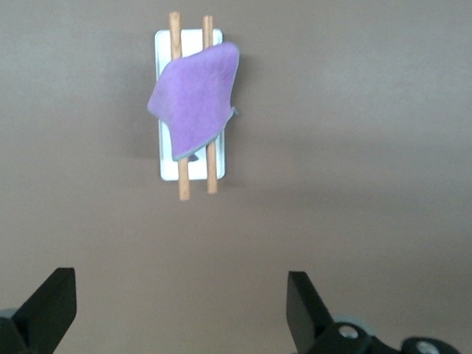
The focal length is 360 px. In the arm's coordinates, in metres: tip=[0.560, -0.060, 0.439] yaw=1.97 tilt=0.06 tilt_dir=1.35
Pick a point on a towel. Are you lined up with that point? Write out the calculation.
Towel: pixel (196, 99)
Where the gripper would land: (186, 172)
Error right in the picture ≈ 0.015 m
Error up in the picture ≈ 0.096 m
Picture right, in the arm's axes = (cos(yaw), sin(yaw)) = (cos(1.97), sin(1.97)) = (-0.389, 0.921)
Picture up, in the arm's axes = (-sin(yaw), cos(yaw)) = (-0.921, -0.389)
Move = error right × picture right + error up × picture up = 0.015 × (-0.389, 0.921) + 0.096 × (-0.921, -0.389) = (-0.094, -0.024) m
Target = tip + move = (0.560, -0.060) + (-0.094, -0.024) = (0.466, -0.084) m
Distance to move = √((-0.094)² + (-0.024)²) = 0.097 m
Lined up (within 0.02 m)? 0.097 ≥ 0.02, so no
